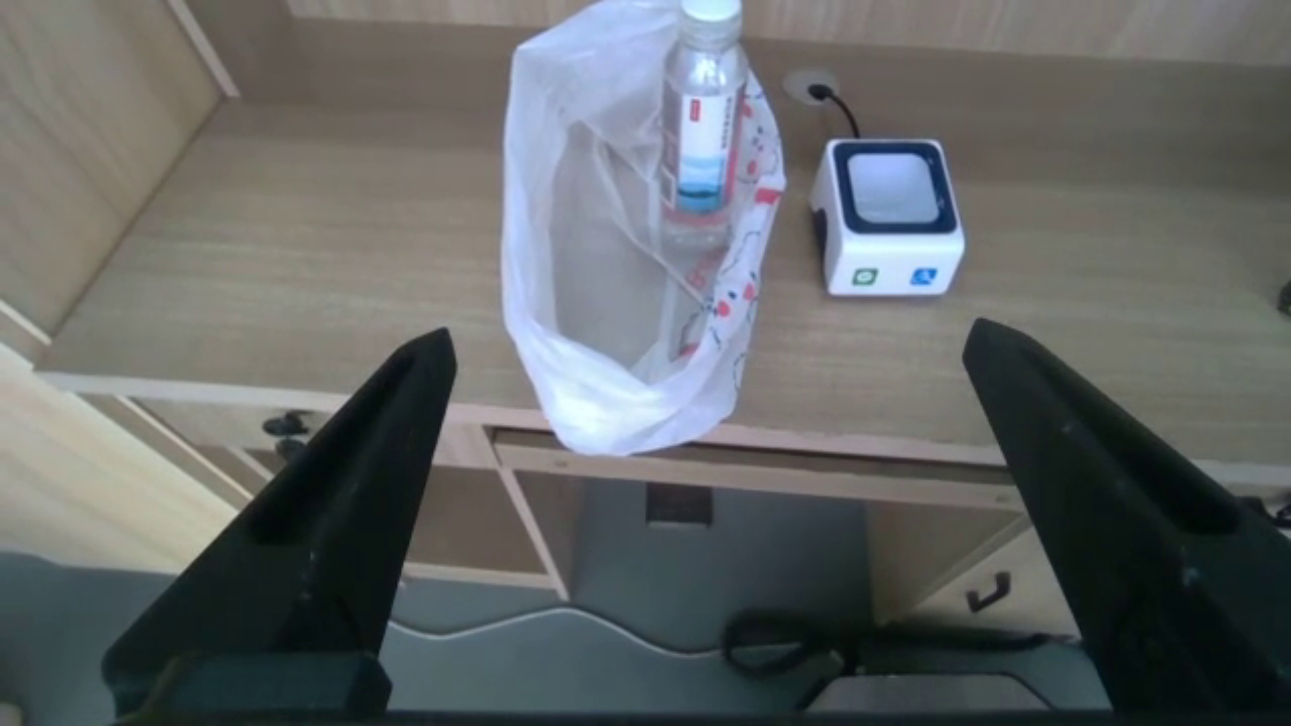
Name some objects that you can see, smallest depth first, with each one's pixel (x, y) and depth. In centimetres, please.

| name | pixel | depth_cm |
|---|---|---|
| clear plastic bottle | [707, 71] | 41.3 |
| white plastic bag | [628, 339] | 49.5 |

